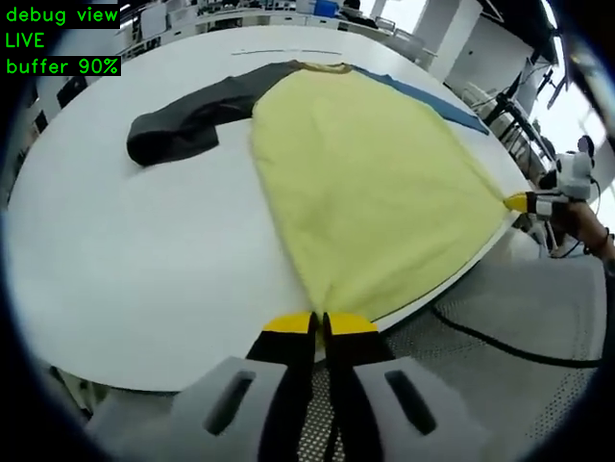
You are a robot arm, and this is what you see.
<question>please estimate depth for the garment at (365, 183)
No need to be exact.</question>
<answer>around 182 millimeters</answer>
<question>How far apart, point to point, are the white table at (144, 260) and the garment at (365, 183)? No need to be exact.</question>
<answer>around 206 millimeters</answer>
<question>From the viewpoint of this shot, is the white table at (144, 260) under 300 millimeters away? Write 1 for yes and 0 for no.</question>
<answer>1</answer>
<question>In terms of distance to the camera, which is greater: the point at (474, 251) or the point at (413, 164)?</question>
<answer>the point at (413, 164)</answer>
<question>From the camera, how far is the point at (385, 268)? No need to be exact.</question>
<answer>around 146 millimeters</answer>
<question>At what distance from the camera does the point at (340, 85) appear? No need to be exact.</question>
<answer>around 275 millimeters</answer>
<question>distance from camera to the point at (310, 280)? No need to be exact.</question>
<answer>around 136 millimeters</answer>
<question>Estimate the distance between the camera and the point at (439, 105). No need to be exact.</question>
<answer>around 361 millimeters</answer>
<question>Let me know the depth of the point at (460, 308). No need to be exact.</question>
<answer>around 147 millimeters</answer>
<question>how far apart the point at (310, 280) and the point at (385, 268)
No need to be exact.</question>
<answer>around 58 millimeters</answer>
